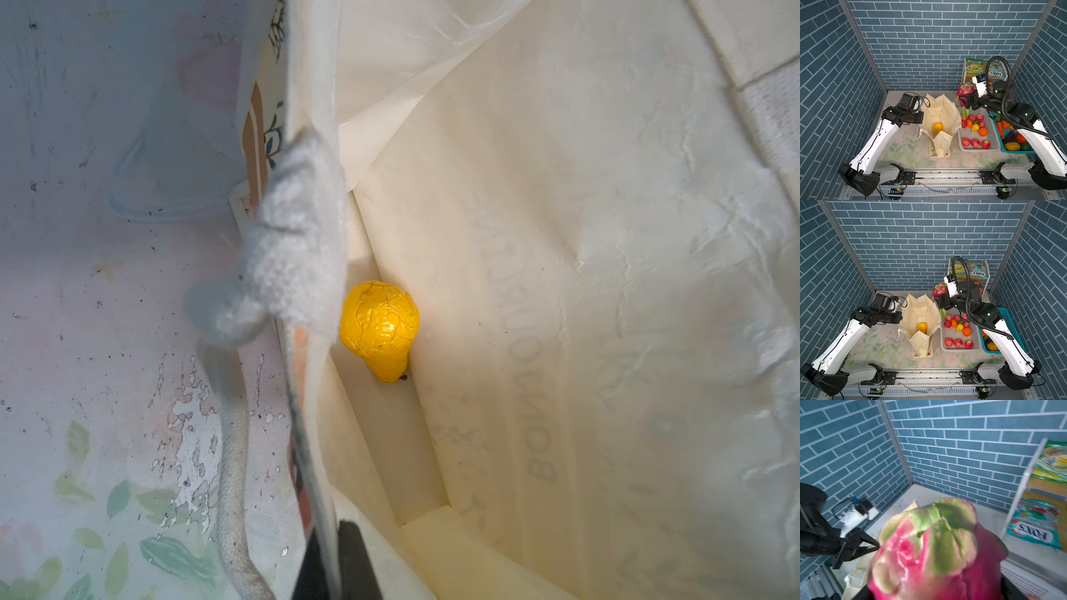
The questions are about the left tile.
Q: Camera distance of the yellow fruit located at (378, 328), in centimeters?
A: 29
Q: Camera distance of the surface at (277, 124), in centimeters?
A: 8
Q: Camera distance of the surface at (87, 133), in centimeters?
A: 28
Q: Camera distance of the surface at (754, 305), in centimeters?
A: 20
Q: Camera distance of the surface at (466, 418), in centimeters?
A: 30
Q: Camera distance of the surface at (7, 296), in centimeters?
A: 24
